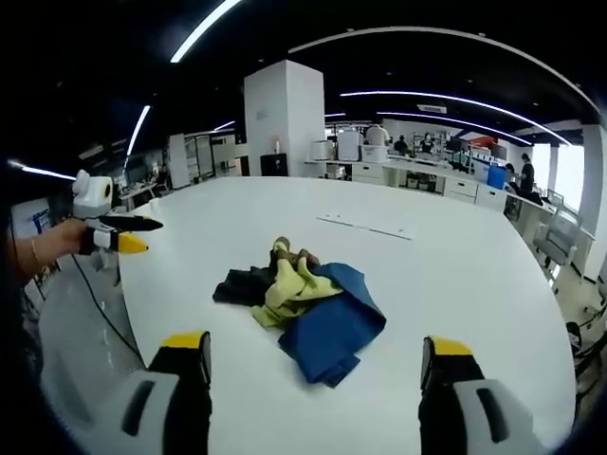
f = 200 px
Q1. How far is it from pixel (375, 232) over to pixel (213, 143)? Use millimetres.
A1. ~6931 millimetres

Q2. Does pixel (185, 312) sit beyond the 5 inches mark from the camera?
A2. yes

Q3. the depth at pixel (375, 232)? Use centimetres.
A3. The camera is 52.0 centimetres from pixel (375, 232).

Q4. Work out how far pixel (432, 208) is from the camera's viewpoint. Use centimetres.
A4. Estimated at 70.4 centimetres.

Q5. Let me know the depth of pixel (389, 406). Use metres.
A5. Close to 0.145 metres.

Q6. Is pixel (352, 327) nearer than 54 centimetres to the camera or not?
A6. yes

